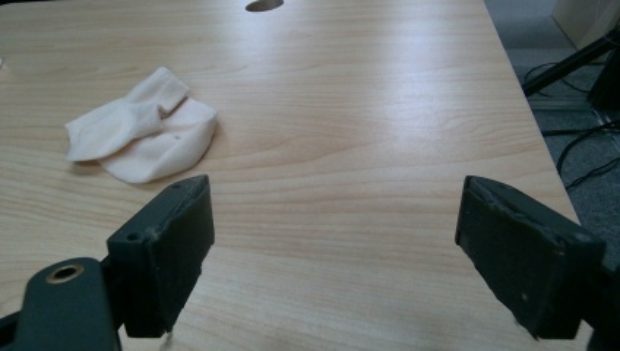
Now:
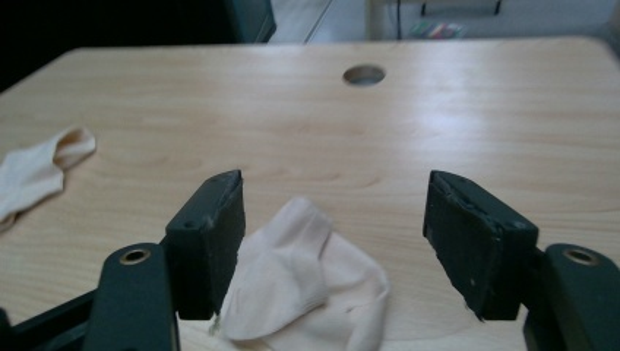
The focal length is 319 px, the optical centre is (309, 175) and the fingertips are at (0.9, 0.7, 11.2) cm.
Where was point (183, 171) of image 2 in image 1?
[78, 75]
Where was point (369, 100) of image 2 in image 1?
[265, 20]
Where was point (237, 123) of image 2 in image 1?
[140, 42]
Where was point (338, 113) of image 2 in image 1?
[231, 29]
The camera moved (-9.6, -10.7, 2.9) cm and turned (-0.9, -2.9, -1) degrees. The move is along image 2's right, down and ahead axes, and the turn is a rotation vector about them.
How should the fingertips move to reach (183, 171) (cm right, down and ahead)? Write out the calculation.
Match in image 1: (78, 75)
Lens distortion: small
Corrected for the turn = (78, 75) rotated by (0.9, 2.9, 1) degrees = (102, 69)
Shift in y = 69 - 171 = -102 px
Pixels from centre = 69 - 175 = -106 px
Depth = (focal length · move down - pixels from centre · move ahead) / shift = (319 · (-10.7) - (-106) · 2.9) / (-102) = (-3413.3 - (-307.4)) / (-102) = -3105.9 / (-102) = 30.4 cm
Right of the camera = (x - centre x) · depth / focal length = (183 - 309) · 30.4 / 319 = -12.0 cm
Down from the camera = (y - centre y) · depth / focal length = (171 - 175) · 30.4 / 319 = -0.4 cm
Offset = (right, down, depth) - fingertips = (-12.0, -0.4, 30.4) - (0.9, 0.7, 11.2) = (-12.9, -1.1, 19.2) cm
Between the fingers? no
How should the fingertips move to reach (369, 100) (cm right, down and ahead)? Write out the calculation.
Match in image 1: (265, 20)
Lens distortion: small
Corrected for the turn = (265, 20) rotated by (0.9, 2.9, 1) degrees = (284, 14)
Shift in y = 14 - 100 = -86 px
Pixels from centre = 14 - 175 = -161 px
Depth = (focal length · move down - pixels from centre · move ahead) / shift = (319 · (-10.7) - (-161) · 2.9) / (-86) = (-3413.3 - (-466.9)) / (-86) = -2946.4 / (-86) = 34.3 cm
Right of the camera = (x - centre x) · depth / focal length = (369 - 309) · 34.3 / 319 = 6.5 cm
Down from the camera = (y - centre y) · depth / focal length = (100 - 175) · 34.3 / 319 = -8.1 cm
Offset = (right, down, depth) - fingertips = (6.5, -8.1, 34.3) - (0.9, 0.7, 11.2) = (5.6, -8.8, 23.1) cm
Between the fingers? no
